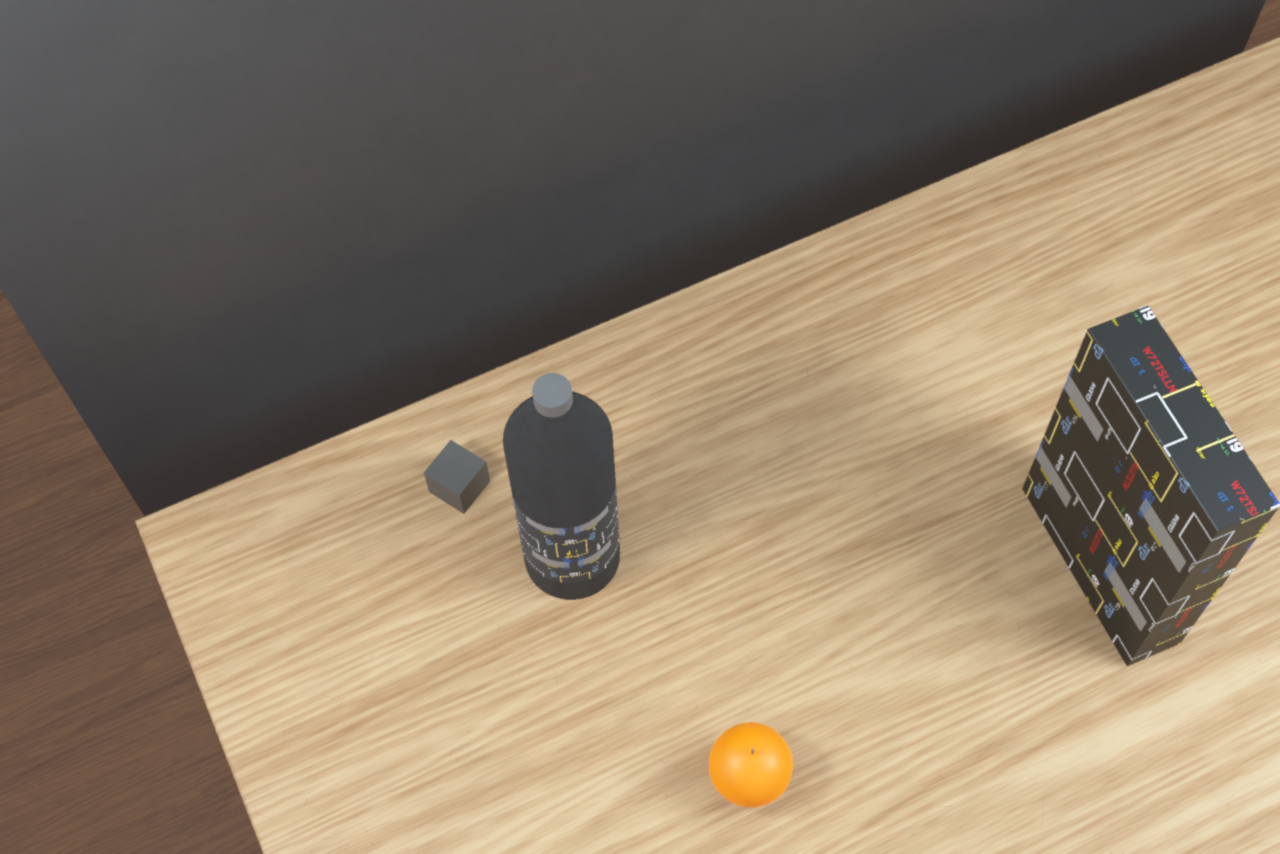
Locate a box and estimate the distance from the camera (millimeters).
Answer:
[1144, 486], 1369 millimeters

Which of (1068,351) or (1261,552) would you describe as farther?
(1068,351)

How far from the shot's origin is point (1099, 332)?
1361 millimetres

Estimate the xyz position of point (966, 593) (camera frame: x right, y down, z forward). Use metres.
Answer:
(0.294, 0.150, 1.570)

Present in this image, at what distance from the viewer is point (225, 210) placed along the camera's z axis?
1.502m

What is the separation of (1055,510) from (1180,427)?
0.253 m

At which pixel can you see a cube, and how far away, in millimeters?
(457,476), 1587 millimeters

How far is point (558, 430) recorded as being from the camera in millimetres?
1338

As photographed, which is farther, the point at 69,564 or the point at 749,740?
the point at 69,564

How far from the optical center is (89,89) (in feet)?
4.315

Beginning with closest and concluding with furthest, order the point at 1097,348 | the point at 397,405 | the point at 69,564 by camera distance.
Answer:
the point at 1097,348 < the point at 397,405 < the point at 69,564

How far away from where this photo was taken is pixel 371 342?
1.774 metres

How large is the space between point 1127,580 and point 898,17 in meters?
0.614

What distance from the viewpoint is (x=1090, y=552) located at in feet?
4.984

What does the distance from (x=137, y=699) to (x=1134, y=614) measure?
1465 mm

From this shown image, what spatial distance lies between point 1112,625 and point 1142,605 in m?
0.080

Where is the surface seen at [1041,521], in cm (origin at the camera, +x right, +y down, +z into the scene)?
(36.9, 8.7, 160.1)

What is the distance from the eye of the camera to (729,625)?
1.559m

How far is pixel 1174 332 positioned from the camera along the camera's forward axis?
169.4 cm
